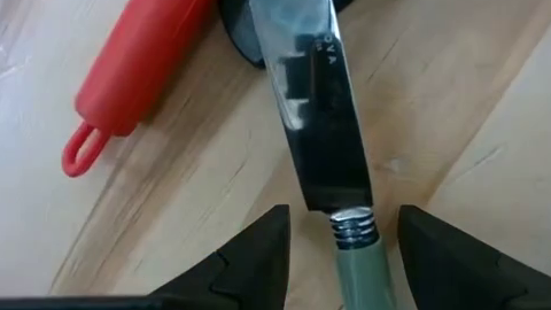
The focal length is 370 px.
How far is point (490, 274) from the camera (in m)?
0.065
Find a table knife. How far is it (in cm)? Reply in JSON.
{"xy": [320, 118], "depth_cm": 8.9}
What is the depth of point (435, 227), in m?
0.089
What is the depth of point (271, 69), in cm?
9.0
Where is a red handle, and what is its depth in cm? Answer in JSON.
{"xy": [154, 44], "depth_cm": 9.7}
